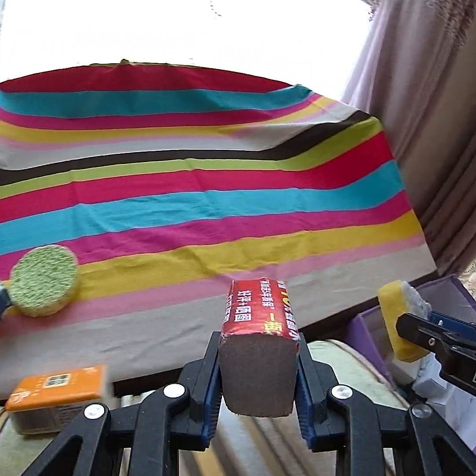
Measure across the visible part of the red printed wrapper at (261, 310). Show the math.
Physical span ≈ 2.6 cm
Endpoints: (226, 307), (292, 313)
Span in pixels = √((292 - 226)² + (313 - 307)²) = 66 px
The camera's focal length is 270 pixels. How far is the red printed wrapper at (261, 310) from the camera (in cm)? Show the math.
Depth = focal length · physical span / span in pixels = 270 · 2.6 / 66 = 10.6 cm
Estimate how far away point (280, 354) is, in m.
0.09
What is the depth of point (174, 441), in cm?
6.3
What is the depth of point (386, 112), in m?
0.47
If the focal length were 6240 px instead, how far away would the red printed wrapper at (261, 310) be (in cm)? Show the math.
Depth = focal length · physical span / span in pixels = 6240 · 2.6 / 66 = 245.8 cm
